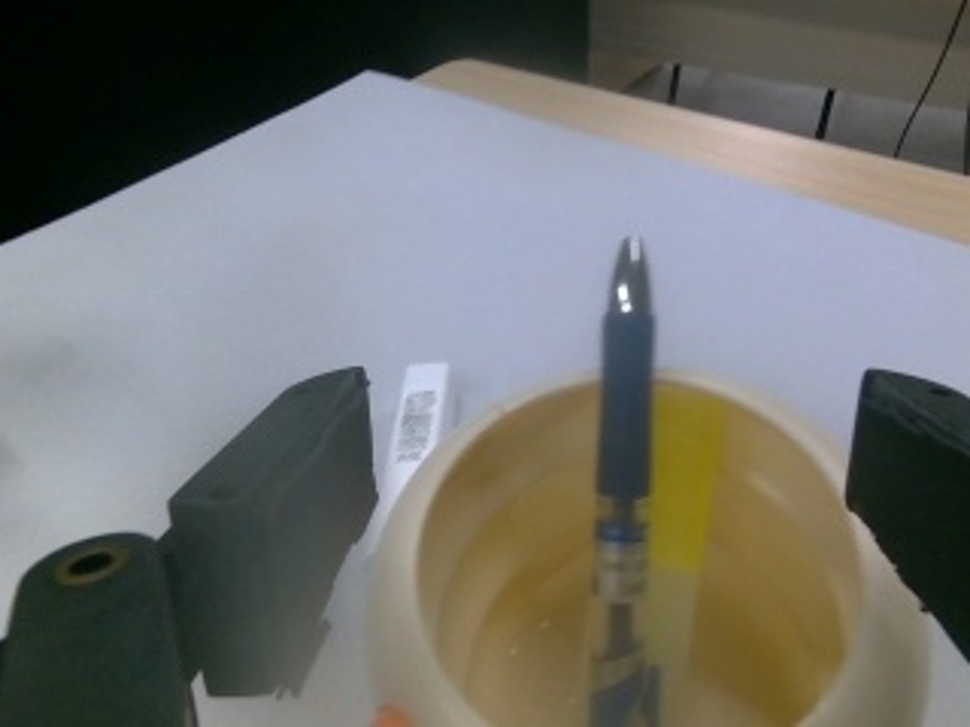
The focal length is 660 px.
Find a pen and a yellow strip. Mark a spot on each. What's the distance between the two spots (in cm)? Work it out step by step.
Pen: at (628, 398), depth ≈ 13.5 cm
Yellow strip: at (695, 455), depth ≈ 14.8 cm
Offset across the image ≈ 2.1 cm
Depth offset = 14.8 - 13.5 = 1.3 cm
Total distance = √(offset across the image² + depth offset²) = √(2.1² + 1.3²) = 2.5 cm
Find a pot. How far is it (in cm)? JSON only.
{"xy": [832, 455], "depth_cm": 12.5}
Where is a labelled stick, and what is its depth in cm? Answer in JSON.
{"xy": [419, 410], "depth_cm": 25.2}
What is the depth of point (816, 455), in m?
0.126
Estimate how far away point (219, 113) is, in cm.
92.6
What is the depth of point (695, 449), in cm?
14.8
